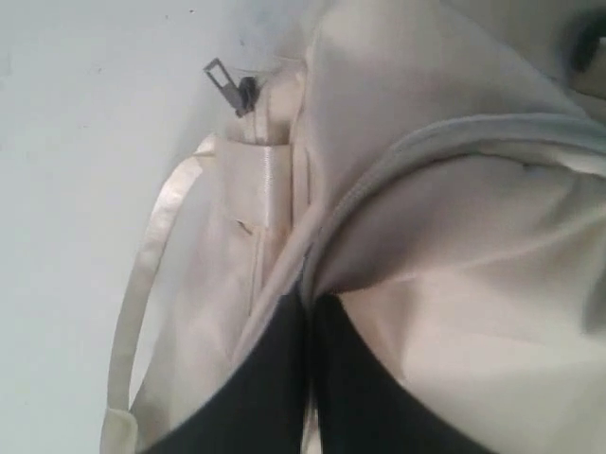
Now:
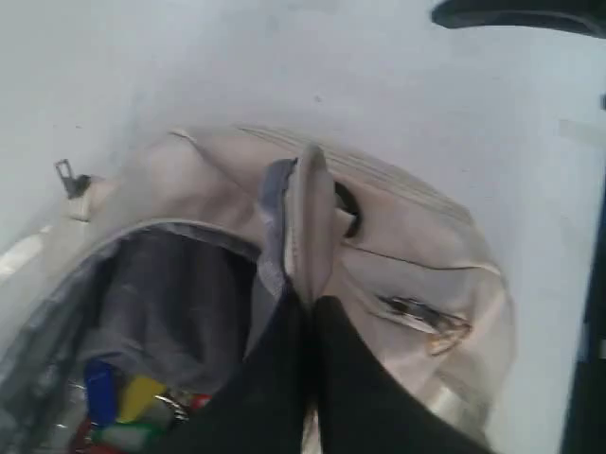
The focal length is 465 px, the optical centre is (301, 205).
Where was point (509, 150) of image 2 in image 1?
out of view
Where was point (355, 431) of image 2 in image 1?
on the gripper
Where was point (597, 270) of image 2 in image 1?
out of view
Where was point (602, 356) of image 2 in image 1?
out of view
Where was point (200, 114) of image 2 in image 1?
out of view
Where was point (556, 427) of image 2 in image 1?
out of view
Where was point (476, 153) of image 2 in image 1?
out of view
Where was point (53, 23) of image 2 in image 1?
out of view
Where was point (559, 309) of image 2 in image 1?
out of view
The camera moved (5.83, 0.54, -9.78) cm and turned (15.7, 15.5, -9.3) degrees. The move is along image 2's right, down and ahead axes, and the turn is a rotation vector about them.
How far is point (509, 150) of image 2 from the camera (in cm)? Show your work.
In image 1: out of view, so can't triangulate
Depth by eye ~ 49.4 cm
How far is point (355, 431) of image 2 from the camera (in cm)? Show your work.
In image 1: it moves with the camera, so can't triangulate
Depth by eye ~ 6.3 cm
